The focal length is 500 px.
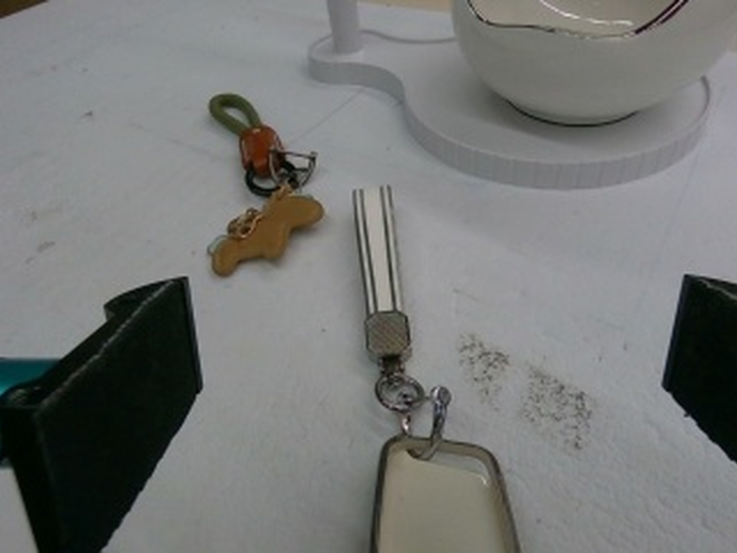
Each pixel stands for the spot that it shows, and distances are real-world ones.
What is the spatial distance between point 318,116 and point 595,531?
0.263 m

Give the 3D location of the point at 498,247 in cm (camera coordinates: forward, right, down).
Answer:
(21.7, 5.7, -1.3)

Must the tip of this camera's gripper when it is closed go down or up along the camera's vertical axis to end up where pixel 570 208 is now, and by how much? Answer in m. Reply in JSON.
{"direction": "up", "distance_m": 0.038}

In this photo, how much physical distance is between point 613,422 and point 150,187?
0.254 m

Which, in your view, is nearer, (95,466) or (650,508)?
(95,466)

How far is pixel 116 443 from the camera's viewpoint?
68mm

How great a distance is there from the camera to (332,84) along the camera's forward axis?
13.49 inches

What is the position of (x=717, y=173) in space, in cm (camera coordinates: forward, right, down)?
(23.4, 16.6, -4.9)

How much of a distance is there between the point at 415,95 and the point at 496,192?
0.282 ft

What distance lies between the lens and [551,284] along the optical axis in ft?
0.653

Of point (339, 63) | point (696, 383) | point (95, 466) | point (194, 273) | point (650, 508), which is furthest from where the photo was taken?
point (339, 63)

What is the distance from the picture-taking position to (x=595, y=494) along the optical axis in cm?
14.3

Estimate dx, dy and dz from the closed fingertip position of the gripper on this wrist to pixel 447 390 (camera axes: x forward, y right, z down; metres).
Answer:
(0.060, 0.017, 0.033)

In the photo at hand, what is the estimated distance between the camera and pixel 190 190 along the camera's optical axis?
0.900 feet

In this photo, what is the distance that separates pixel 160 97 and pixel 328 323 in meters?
0.255

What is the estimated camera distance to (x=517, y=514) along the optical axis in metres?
0.142

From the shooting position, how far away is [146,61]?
41.3cm

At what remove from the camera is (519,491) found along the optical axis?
0.147 metres

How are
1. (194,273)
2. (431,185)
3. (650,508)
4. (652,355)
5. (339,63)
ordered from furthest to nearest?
1. (339,63)
2. (431,185)
3. (194,273)
4. (652,355)
5. (650,508)

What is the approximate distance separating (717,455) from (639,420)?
0.88 inches

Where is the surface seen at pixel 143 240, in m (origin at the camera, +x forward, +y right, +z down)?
(0.249, -0.111, -0.018)

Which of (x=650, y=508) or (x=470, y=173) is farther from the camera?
(x=470, y=173)

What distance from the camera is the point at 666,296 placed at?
0.189 metres

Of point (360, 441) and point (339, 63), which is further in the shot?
point (339, 63)

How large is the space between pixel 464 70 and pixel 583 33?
108mm

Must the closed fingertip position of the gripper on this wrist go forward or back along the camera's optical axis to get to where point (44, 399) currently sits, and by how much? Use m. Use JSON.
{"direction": "back", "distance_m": 0.055}

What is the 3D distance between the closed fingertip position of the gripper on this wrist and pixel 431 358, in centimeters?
7.5
